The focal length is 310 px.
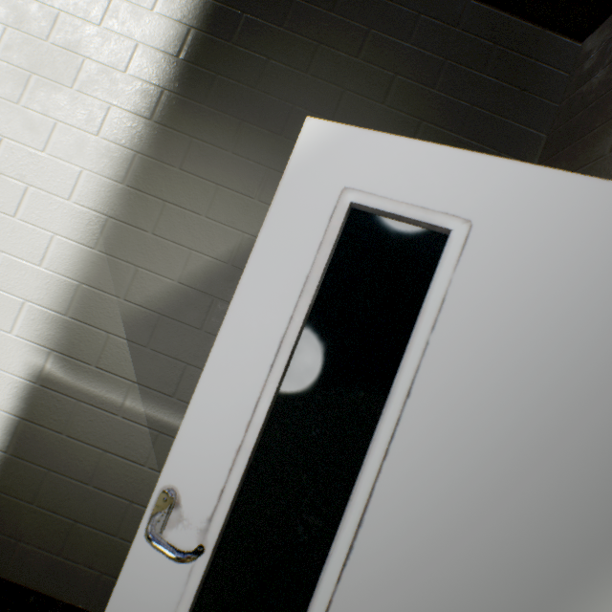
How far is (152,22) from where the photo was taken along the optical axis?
148 centimetres

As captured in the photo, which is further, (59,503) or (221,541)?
(59,503)

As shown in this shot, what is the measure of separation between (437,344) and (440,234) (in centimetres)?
27

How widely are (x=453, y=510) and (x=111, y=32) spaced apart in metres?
2.30

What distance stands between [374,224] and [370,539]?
0.73 m

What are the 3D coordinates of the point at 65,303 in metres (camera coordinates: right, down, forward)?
(-1.11, -0.01, 1.42)

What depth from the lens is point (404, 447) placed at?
68cm

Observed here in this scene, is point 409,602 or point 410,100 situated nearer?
point 409,602

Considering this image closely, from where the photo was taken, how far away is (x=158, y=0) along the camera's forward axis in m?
1.48

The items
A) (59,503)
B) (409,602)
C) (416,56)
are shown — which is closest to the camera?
(409,602)

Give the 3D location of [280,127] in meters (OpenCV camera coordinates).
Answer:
(-0.12, -0.86, 1.47)

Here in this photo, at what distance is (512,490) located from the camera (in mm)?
625

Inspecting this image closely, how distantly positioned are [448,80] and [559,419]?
5.28ft

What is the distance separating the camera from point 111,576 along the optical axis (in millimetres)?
1377

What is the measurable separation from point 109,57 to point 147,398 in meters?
1.63

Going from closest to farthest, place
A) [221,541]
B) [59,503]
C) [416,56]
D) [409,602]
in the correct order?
1. [409,602]
2. [221,541]
3. [59,503]
4. [416,56]

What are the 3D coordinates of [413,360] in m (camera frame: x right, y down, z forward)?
(0.24, 0.12, 0.69)

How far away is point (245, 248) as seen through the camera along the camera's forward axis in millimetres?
1447

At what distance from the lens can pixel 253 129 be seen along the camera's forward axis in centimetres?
147

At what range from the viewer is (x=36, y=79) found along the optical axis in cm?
145

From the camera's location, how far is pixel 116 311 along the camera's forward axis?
1422 mm

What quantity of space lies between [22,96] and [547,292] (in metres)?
2.24
